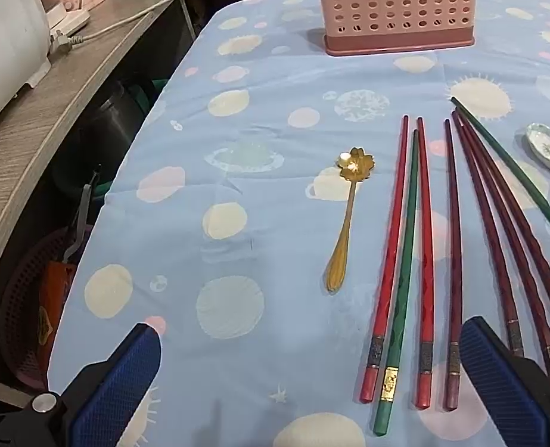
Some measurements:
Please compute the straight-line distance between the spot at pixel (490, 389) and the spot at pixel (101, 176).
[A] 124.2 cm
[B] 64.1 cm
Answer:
B
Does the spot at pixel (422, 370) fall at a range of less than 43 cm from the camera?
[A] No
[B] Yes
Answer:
B
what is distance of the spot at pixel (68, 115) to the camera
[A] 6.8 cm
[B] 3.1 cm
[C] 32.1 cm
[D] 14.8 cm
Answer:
C
